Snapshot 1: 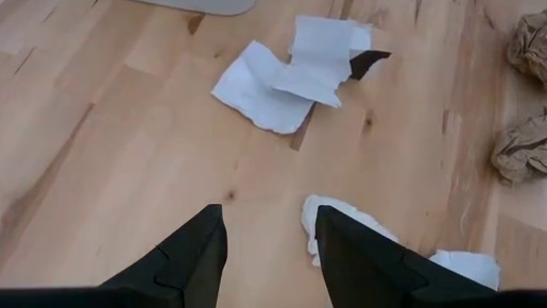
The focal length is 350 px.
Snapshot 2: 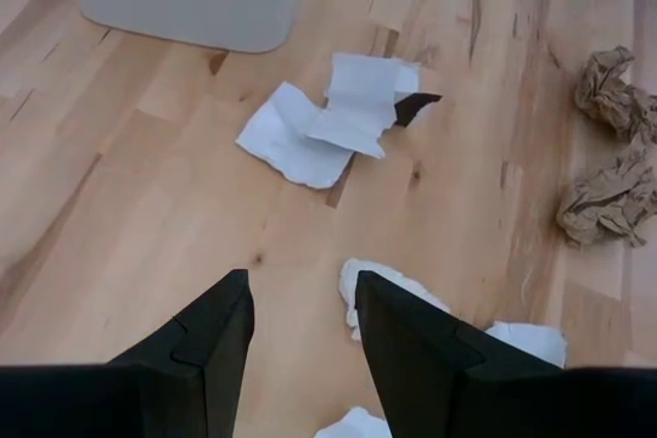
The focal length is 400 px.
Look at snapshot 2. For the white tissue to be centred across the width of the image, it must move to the left.
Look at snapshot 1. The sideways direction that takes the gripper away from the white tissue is left.
